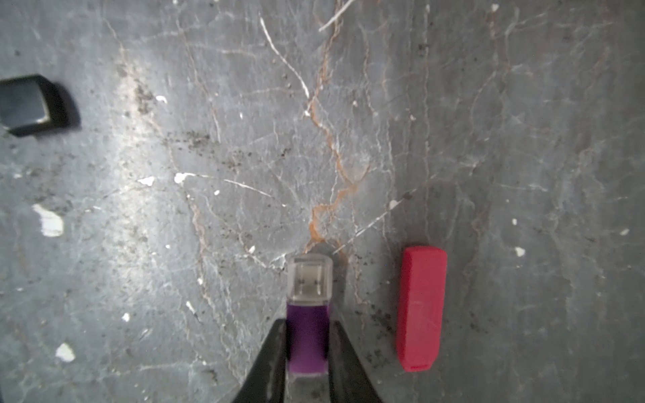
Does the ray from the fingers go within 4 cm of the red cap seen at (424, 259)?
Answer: no
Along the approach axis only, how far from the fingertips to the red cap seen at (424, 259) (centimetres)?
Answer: 2.0 cm
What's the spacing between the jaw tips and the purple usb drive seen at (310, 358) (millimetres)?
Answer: 10 mm
